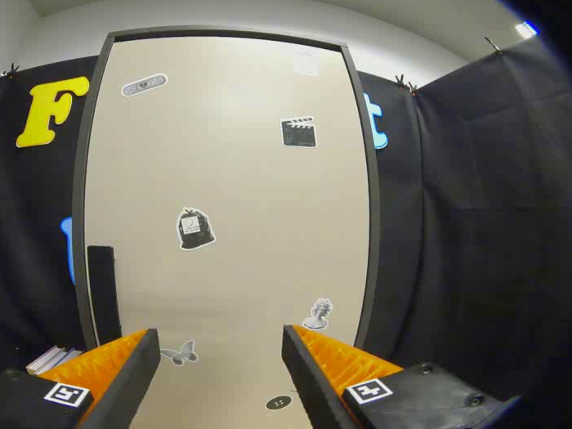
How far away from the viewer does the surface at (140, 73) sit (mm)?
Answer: 262mm
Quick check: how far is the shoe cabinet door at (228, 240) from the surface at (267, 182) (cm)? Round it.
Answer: 9cm
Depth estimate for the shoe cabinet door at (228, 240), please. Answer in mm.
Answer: 286mm
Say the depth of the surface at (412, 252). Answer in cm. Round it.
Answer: 93cm
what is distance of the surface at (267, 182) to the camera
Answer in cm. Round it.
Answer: 30cm
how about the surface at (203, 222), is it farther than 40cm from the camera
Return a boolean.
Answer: false
